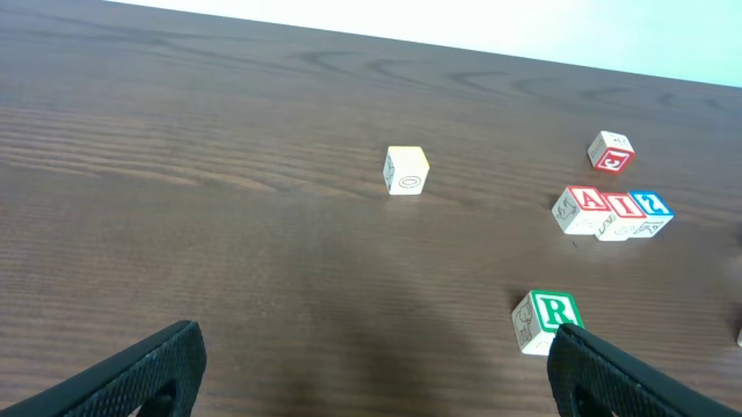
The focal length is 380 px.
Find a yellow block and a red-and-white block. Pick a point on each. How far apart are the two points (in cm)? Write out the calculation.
Yellow block: pixel (406, 169), depth ≈ 31.2 cm
Red-and-white block: pixel (611, 152), depth ≈ 38.8 cm
Offset in the image plane ≈ 22.1 cm
Depth offset = 38.8 - 31.2 = 7.6 cm
Distance = √(offset in the image plane² + depth offset²) = √(22.1² + 7.6²) = 23.4 cm
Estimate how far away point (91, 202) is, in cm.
27.4
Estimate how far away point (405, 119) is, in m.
0.414
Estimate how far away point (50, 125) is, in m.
0.324
